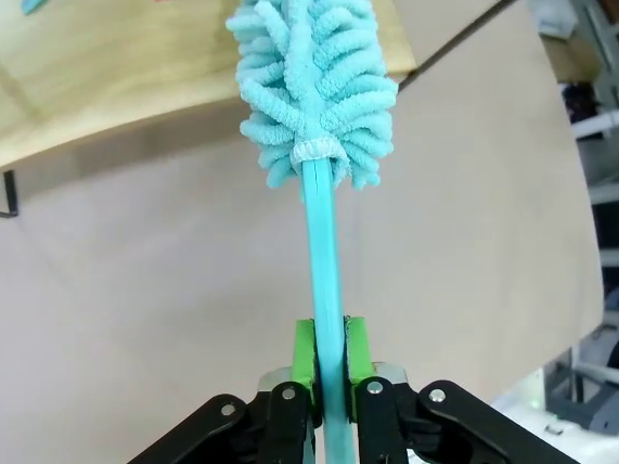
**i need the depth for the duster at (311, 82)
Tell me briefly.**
Relative to the camera, the duster at (311, 82) sits at a depth of 0.116 m.

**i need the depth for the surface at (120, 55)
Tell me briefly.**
Relative to the camera, the surface at (120, 55) sits at a depth of 0.233 m.

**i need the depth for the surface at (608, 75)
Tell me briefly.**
Relative to the camera, the surface at (608, 75) sits at a depth of 2.116 m.

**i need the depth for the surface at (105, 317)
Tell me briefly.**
Relative to the camera, the surface at (105, 317) sits at a depth of 0.370 m.

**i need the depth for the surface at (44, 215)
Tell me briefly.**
Relative to the camera, the surface at (44, 215) sits at a depth of 0.357 m.

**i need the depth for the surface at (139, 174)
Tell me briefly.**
Relative to the camera, the surface at (139, 174) sits at a depth of 0.386 m.

